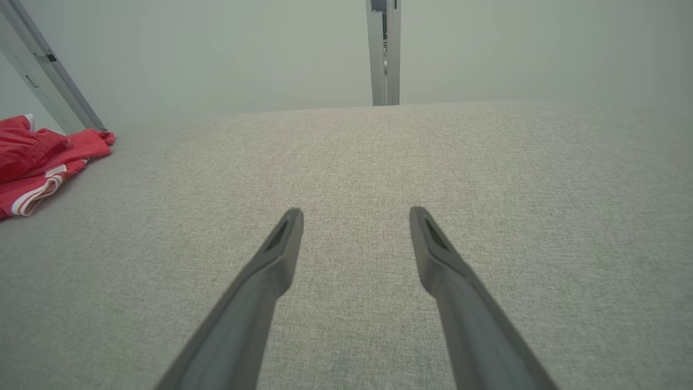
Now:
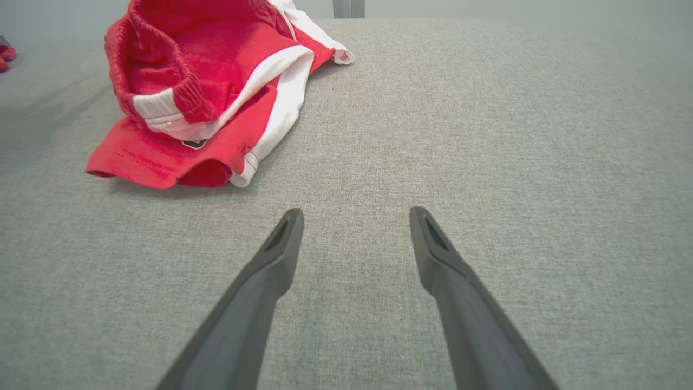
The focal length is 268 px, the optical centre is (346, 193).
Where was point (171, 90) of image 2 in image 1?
moved
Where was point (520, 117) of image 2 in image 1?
[559, 213]
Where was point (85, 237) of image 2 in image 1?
[193, 320]
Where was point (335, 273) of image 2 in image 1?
[405, 366]
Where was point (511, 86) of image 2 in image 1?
[548, 179]
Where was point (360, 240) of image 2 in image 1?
[424, 335]
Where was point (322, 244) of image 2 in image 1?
[392, 337]
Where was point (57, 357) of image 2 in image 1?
out of view
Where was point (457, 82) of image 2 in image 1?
[496, 176]
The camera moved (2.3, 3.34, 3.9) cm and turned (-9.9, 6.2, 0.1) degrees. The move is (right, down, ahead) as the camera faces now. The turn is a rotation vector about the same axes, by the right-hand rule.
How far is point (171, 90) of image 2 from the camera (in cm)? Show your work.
Match in image 1: it moved, so can't triangulate
Estimated depth ≈ 15.0 cm
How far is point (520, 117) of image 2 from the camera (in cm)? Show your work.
Match in image 1: (559, 213)
Lens distortion: small
Without the rotation = (559, 213) rotated by (9.9, -6.2, -0.1) degrees = (516, 166)
Shift in y = 166 - 117 = 49 px
Pixels from centre = 166 - 193 = -27 px
Depth = (focal length * move down - pixels from centre * move ahead) / shift = (268 * 3.34 - (-27) * 3.9) / 49 = (895.12 - (-105.3)) / 49 = 1000.42 / 49 = 20.4 cm
